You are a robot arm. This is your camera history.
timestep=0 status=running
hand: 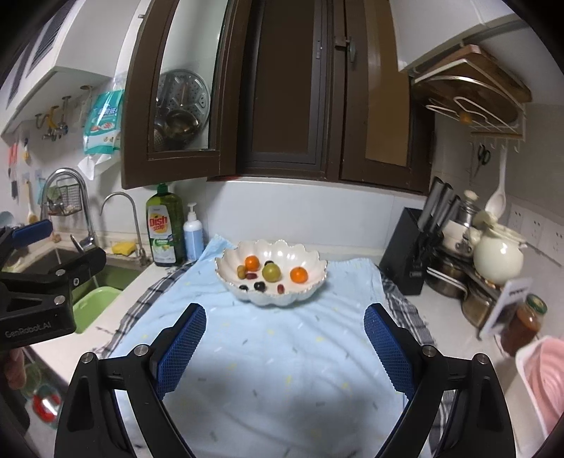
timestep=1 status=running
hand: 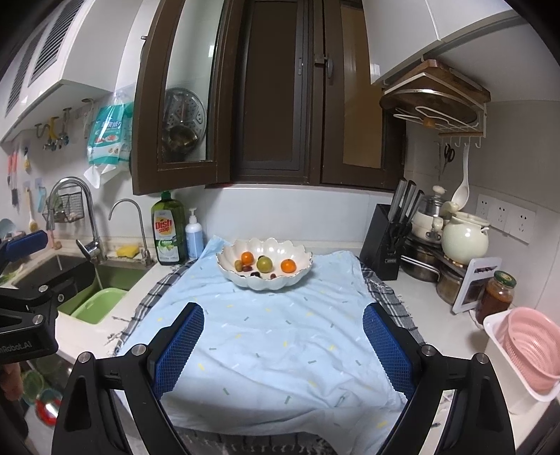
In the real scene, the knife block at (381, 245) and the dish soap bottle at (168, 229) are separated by 68 centimeters, point to point.
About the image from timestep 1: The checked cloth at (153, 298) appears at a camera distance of 50 centimeters.
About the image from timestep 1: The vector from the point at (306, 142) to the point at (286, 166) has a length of 13 centimeters.
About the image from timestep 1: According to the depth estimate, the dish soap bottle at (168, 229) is 65 centimeters from the camera.
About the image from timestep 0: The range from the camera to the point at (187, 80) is 47 centimeters.
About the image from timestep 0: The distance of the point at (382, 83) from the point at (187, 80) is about 65 centimeters.
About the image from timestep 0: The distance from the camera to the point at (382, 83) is 55 centimeters.
